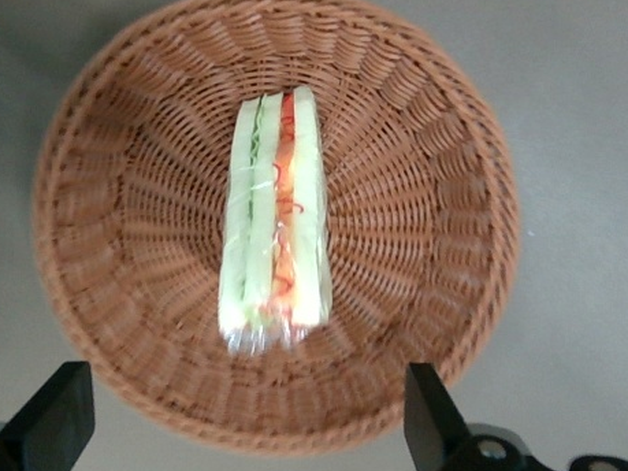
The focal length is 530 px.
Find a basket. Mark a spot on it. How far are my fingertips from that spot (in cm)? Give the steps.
Where the fingertips would meet: at (253, 370), depth ≈ 16.3 cm
Basket: at (132, 178), depth ≈ 35.8 cm
Forward = object depth - fingertip depth = 35.8 - 16.3 = 19.5 cm
Right of the fingertips ≈ -9.6 cm
Down from the fingertips ≈ -6.7 cm
Distance = sqrt(forward^2 + right^2 + down^2) = sqrt(19.5^2 + (-9.6)^2 + (-6.7)^2) = 22.7 cm
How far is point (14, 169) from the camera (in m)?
0.369
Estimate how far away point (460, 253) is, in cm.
34.0
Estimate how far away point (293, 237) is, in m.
0.269
